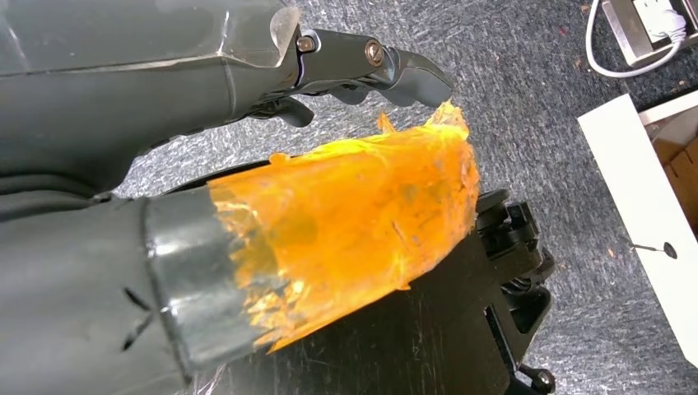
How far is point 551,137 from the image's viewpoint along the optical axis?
0.48 metres

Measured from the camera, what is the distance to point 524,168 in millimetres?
491

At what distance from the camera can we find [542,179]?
485 mm

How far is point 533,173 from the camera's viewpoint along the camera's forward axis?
1.601ft

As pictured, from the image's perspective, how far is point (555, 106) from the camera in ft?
1.55

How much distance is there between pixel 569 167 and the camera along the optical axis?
474 mm
